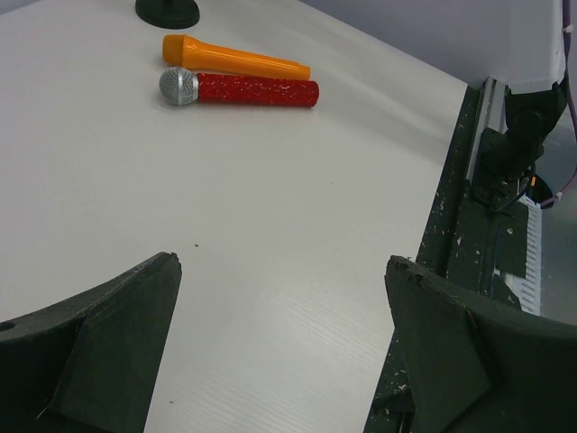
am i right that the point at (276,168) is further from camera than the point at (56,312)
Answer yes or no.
yes
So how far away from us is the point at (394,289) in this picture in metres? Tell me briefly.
The z-distance from the camera to the point at (394,289) is 0.138 m.
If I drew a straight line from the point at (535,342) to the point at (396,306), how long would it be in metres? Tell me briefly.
The point at (396,306) lies at a distance from the point at (535,342) of about 0.076 m.
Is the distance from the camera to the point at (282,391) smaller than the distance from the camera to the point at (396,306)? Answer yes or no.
no
